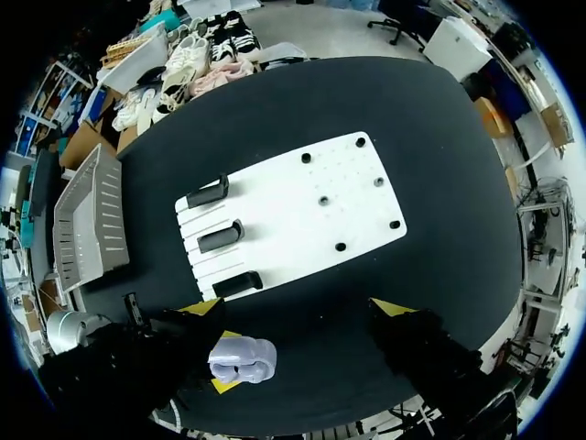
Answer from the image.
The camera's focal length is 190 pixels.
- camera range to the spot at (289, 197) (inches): 9.5
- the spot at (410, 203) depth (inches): 9.6
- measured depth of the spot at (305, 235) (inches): 9.4
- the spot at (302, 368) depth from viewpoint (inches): 9.5
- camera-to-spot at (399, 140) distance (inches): 9.7
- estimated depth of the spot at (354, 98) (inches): 9.9
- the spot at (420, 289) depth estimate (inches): 9.4
